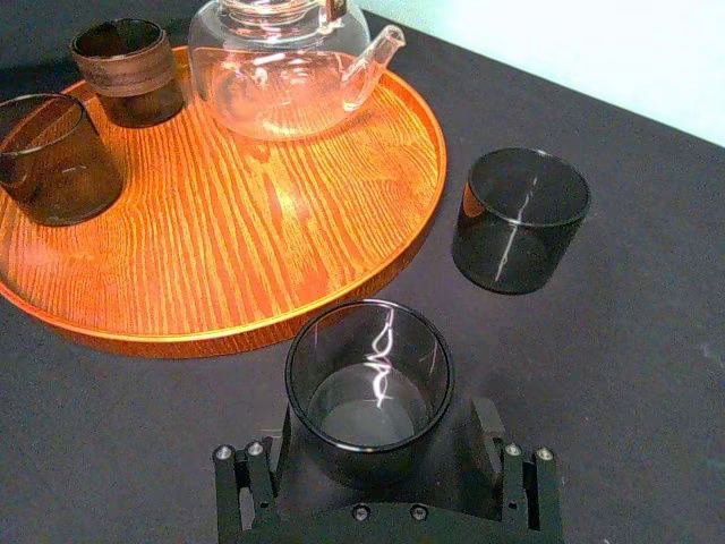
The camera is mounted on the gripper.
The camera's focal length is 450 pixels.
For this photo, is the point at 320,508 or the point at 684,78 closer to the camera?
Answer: the point at 320,508
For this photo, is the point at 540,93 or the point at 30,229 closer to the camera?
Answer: the point at 30,229
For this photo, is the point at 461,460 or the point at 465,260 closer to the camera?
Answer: the point at 461,460
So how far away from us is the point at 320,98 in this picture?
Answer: 32.0 cm
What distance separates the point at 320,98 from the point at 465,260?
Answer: 16.0 cm
